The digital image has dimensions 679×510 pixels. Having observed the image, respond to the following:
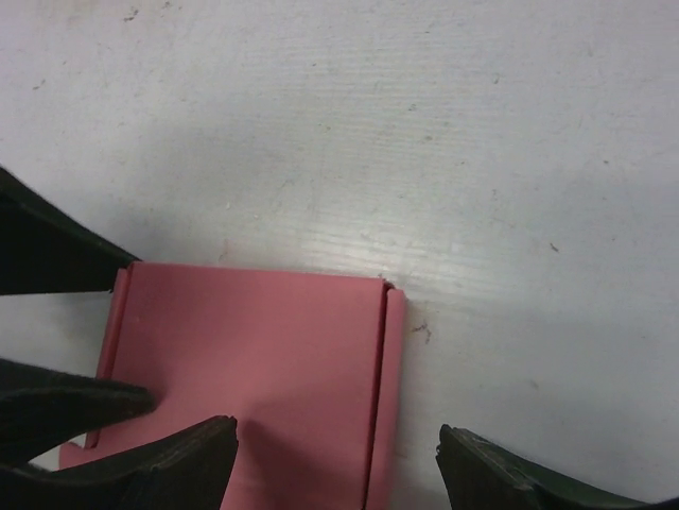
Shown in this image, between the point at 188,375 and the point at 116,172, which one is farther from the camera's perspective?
the point at 116,172

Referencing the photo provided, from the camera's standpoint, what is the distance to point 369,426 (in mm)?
140

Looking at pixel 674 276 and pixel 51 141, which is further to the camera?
pixel 51 141

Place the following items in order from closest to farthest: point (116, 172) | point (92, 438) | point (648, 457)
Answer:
point (648, 457) < point (92, 438) < point (116, 172)

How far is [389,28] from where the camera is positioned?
0.600 ft

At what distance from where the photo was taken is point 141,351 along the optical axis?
0.167 meters

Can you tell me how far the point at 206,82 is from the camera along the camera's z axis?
8.12 inches

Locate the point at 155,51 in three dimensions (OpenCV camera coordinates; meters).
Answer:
(-0.096, -0.107, 0.218)

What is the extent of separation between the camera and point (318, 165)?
0.602 ft

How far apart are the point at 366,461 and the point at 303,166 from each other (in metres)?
0.120

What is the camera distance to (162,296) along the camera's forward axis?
17.2 centimetres

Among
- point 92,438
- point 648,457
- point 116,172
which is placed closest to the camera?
point 648,457

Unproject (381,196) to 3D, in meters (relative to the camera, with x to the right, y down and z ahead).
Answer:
(0.018, -0.024, 0.174)

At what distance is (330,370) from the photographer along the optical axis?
14.5 centimetres

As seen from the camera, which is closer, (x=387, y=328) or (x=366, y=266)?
(x=387, y=328)

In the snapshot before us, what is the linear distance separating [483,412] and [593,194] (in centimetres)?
8.9

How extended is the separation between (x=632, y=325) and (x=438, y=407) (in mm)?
73

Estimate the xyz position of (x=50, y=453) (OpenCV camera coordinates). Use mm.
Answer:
(-136, 94, 195)

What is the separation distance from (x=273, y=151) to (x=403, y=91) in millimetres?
63

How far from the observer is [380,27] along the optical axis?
184mm

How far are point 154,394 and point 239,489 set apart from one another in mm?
49

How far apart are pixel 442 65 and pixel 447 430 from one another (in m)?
0.141

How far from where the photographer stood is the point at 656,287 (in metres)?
0.142
